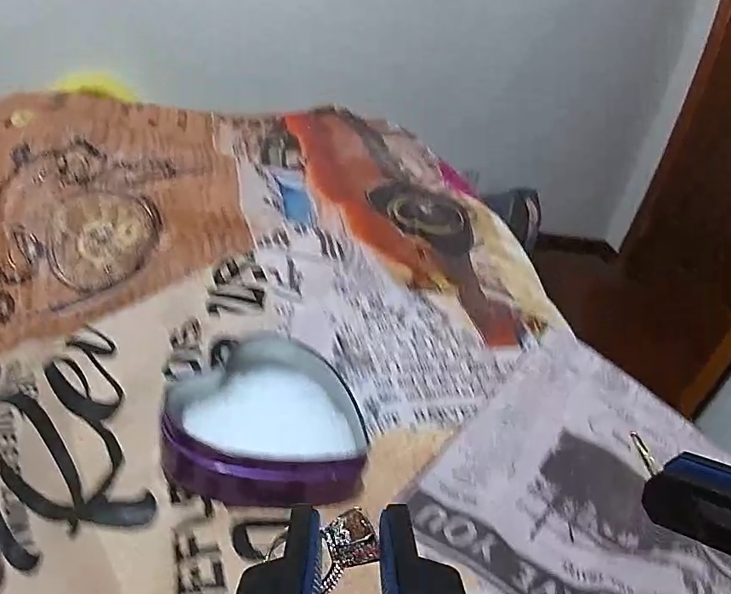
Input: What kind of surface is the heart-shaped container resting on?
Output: Fabric printed with lettering and pictures
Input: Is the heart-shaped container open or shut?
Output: Open, with no lid on
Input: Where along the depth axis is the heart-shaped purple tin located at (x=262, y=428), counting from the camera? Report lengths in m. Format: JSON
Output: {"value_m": 0.245}
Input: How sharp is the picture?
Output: It is rather soft and blurry, with little fine detail in the background.
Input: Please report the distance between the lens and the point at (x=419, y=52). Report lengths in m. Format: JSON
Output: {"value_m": 1.463}
